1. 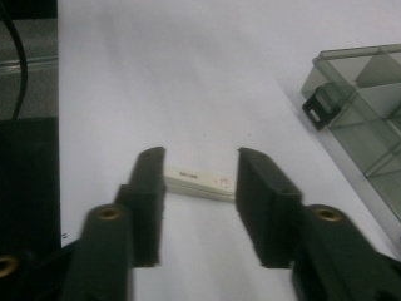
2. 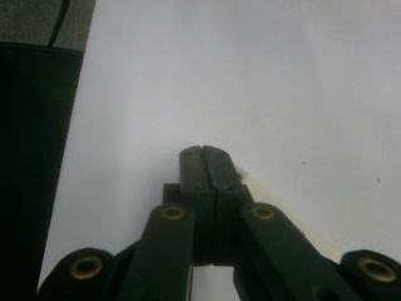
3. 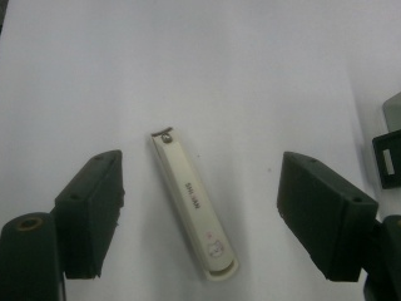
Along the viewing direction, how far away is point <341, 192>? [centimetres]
7.2
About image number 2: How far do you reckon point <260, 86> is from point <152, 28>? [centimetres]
6.7
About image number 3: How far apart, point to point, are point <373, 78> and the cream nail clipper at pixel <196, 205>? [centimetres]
13.1
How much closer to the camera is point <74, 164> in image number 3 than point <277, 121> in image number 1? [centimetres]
10.9
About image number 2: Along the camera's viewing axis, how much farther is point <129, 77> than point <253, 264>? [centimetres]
6.8
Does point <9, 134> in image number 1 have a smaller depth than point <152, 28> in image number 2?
No
